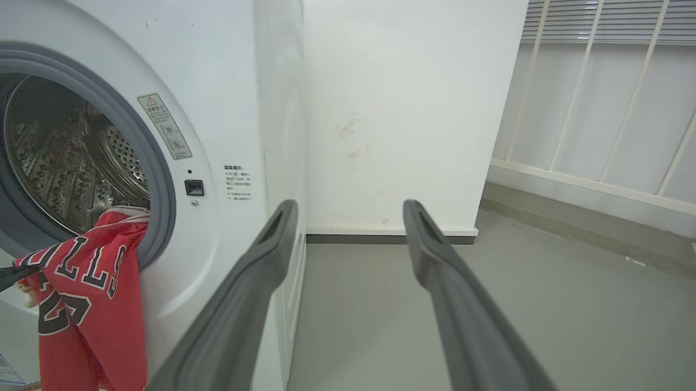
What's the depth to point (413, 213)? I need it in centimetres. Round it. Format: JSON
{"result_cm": 10}

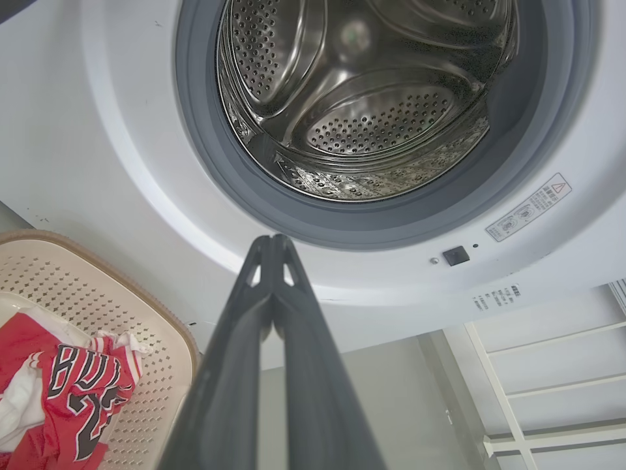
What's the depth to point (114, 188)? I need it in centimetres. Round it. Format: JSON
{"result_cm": 35}

